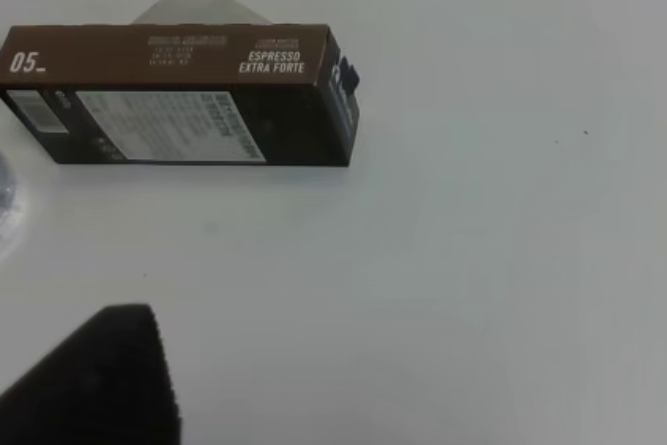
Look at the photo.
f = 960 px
Query: For this image, determine the depth of the brown box @ column 139, row 93. Give it in centimeters. Number only.
Result: 40.8
Query: Compute the real length of the brown box @ column 139, row 93. Give it in centimeters. Number only.
Result: 15.0
